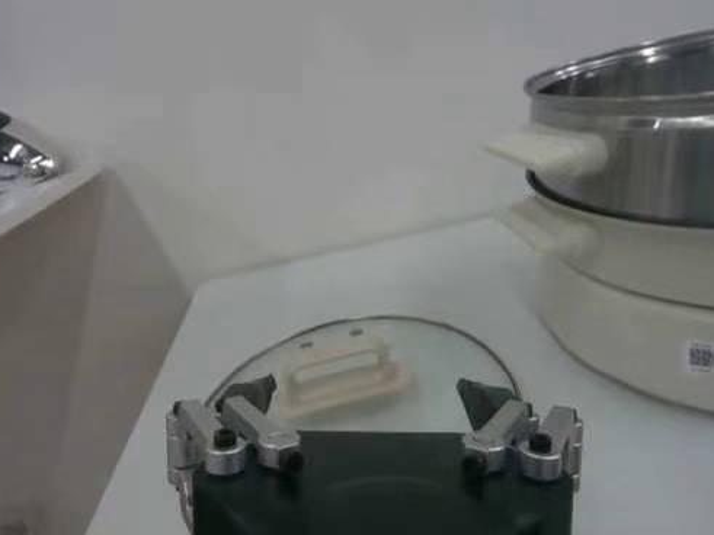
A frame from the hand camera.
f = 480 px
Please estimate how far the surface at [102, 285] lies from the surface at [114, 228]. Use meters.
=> approximately 0.097 meters
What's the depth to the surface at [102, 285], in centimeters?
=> approximately 71.8 centimeters
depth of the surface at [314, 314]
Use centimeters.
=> approximately 56.3 centimeters
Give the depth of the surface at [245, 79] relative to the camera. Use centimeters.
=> approximately 61.5 centimeters
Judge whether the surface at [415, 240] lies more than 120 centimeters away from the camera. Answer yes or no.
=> no
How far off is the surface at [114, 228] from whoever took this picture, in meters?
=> approximately 0.684 meters
